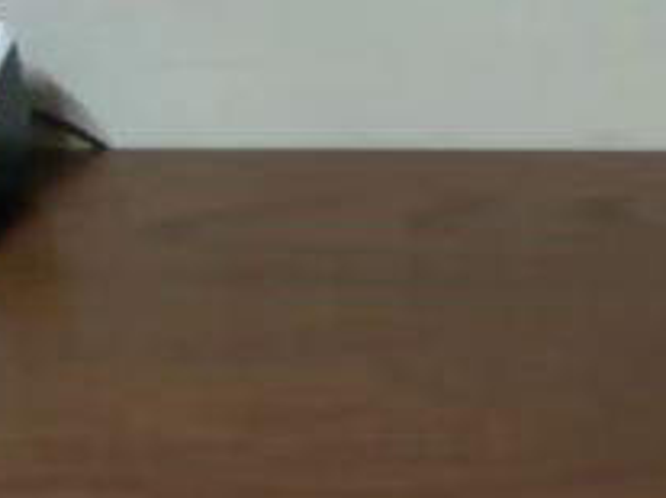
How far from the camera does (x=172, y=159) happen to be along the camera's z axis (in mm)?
617

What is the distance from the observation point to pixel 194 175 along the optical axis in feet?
1.959

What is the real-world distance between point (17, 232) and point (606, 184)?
0.308 m

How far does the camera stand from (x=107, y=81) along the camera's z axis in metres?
0.614

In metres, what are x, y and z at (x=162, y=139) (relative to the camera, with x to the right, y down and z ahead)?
(-0.097, -0.063, 0.628)

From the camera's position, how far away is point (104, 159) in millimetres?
621

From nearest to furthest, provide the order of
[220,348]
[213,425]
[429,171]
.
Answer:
[213,425] < [220,348] < [429,171]

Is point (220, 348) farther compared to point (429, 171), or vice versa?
point (429, 171)

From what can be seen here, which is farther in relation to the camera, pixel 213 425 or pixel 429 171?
pixel 429 171

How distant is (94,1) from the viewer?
59.3 cm

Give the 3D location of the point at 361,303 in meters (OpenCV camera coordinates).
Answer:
(0.014, 0.025, 0.467)

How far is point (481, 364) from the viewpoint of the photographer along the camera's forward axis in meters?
0.423

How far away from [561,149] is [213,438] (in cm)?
30.6

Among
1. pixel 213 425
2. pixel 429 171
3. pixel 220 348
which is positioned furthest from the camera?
pixel 429 171

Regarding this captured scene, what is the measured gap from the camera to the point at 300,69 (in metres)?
0.598

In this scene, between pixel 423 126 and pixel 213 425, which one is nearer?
pixel 213 425

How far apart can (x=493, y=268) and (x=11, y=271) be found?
0.226 meters

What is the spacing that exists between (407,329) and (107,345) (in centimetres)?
12.5

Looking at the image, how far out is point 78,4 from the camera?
593 mm

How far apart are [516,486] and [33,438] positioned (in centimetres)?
17.8

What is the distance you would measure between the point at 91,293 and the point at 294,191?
0.430 feet

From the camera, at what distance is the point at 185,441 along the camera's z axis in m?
0.390

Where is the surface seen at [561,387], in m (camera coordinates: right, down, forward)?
(0.091, 0.055, 0.406)
